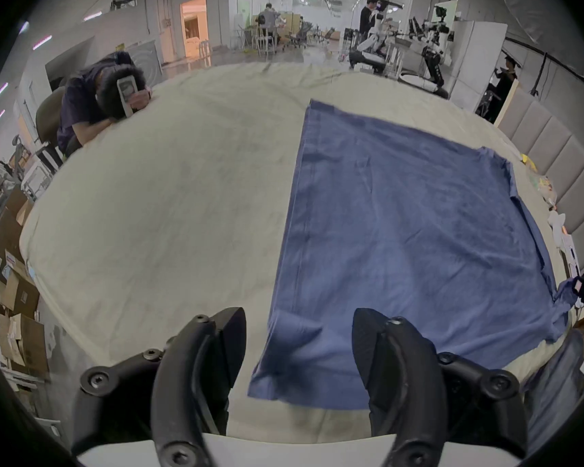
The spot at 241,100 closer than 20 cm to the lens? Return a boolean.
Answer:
False
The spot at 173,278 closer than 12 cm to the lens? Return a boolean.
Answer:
False
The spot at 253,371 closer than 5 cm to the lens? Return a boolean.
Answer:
False
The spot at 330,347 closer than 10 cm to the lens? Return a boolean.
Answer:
False
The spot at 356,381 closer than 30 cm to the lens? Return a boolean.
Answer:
True
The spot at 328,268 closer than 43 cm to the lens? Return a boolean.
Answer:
True
